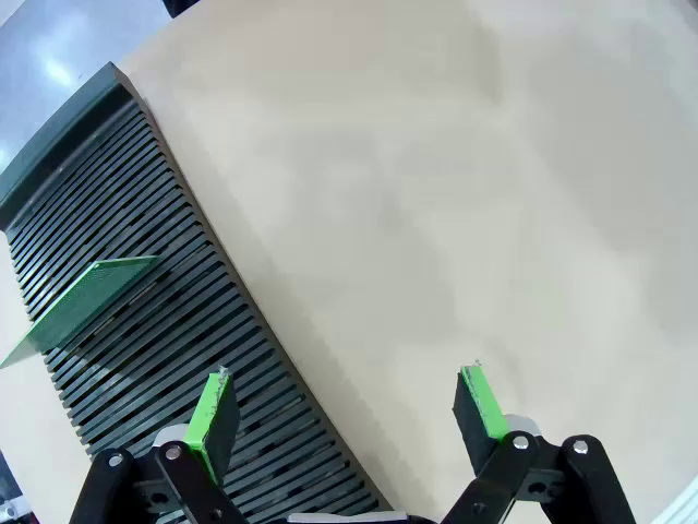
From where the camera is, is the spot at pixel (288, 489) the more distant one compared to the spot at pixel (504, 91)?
No.
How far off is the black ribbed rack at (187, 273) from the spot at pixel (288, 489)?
14.7 centimetres.
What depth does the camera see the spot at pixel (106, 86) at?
23.9 centimetres.
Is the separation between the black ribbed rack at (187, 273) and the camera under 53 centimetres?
Yes.
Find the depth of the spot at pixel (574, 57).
25.3 centimetres.
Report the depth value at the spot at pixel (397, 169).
25.2 centimetres.
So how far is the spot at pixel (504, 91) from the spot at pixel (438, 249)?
13.1 centimetres.
